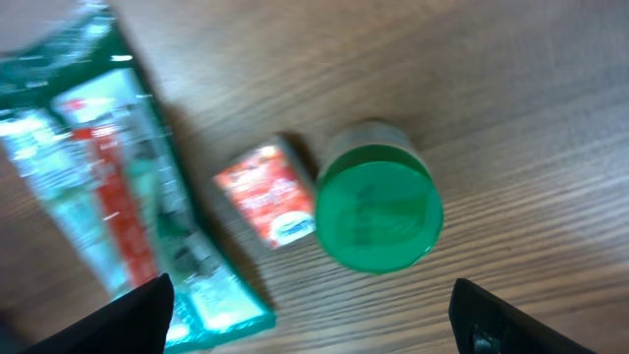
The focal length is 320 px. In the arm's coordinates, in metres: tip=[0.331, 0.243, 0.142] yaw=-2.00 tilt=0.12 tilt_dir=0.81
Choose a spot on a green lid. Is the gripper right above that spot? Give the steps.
Green lid: at (378, 201)
Spot straight below the gripper: (327, 195)
Offset right in the image ≈ 0.025 m
Offset up in the image ≈ -0.002 m
Image right, in the arm's axes = (cos(yaw), sin(yaw)) = (cos(-2.00), sin(-2.00)) = (-0.416, -0.909)
Image up, in the arm's axes = (-sin(yaw), cos(yaw)) = (0.909, -0.416)
Move = offset right × image right + offset up × image up = 0.025 × (-0.416, -0.909) + (-0.002) × (0.909, -0.416) = (-0.012, -0.022) m
Goal = tip + move = (0.331, 0.243) + (-0.012, -0.022) = (0.319, 0.221) m
Distance to move = √((-0.012)² + (-0.022)²) = 0.025 m
Lined up (within 0.02 m)? 0.025 ≥ 0.02, so no
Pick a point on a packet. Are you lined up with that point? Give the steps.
Packet: at (265, 183)
Spot straight below the gripper: (327, 195)
Offset right in the image ≈ -0.046 m
Offset up in the image ≈ -0.021 m (measured in the arm's xy plane; from this camera angle, the point appears above the landing spot)
Image right, in the arm's axes = (cos(yaw), sin(yaw)) = (cos(-2.00), sin(-2.00)) = (-0.416, -0.909)
Image up, in the arm's axes = (-sin(yaw), cos(yaw)) = (0.909, -0.416)
Move = offset right × image right + offset up × image up = -0.046 × (-0.416, -0.909) + (-0.021) × (0.909, -0.416) = (0.000, 0.051) m
Goal = tip + move = (0.331, 0.243) + (0.000, 0.051) = (0.331, 0.294) m
Distance to move = √(0.000² + 0.051²) = 0.051 m
Lined up (within 0.02 m)? 0.051 ≥ 0.02, so no
